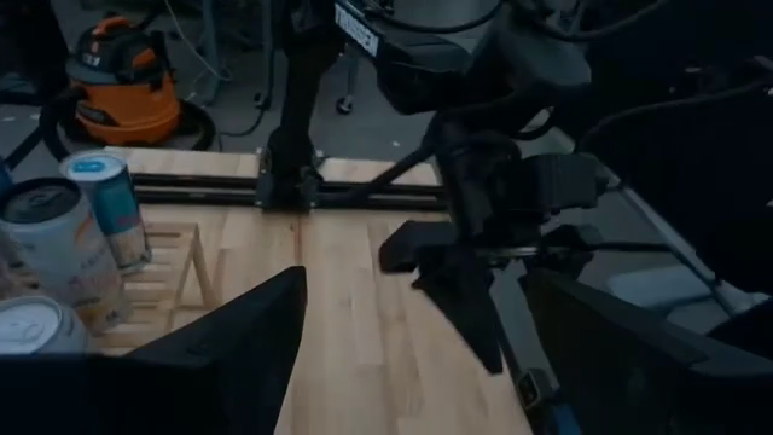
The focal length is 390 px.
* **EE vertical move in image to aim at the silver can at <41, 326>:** Down
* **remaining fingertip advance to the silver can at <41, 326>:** 0.127 m
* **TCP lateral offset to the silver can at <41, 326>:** Left by 0.248 m
